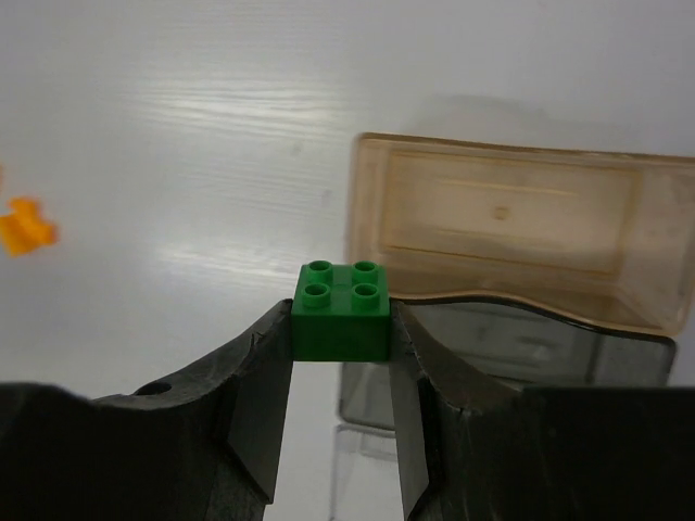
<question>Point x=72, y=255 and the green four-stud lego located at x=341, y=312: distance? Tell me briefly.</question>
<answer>Estimated: 29.9 cm.</answer>
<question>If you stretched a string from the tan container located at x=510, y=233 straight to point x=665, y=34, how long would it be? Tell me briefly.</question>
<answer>Just about 12.8 cm.</answer>
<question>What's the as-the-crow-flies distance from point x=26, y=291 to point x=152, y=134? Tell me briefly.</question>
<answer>Somewhere around 18.7 cm.</answer>
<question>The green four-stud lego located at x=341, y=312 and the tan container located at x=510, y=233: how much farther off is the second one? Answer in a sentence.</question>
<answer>That's about 12.7 cm.</answer>
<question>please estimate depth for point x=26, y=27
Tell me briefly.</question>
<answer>Somewhere near 29.3 cm.</answer>
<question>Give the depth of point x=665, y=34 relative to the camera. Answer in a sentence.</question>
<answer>It's 21.9 cm away.</answer>
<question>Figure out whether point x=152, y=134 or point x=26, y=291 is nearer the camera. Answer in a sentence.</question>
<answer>Point x=152, y=134 is nearer the lens.</answer>
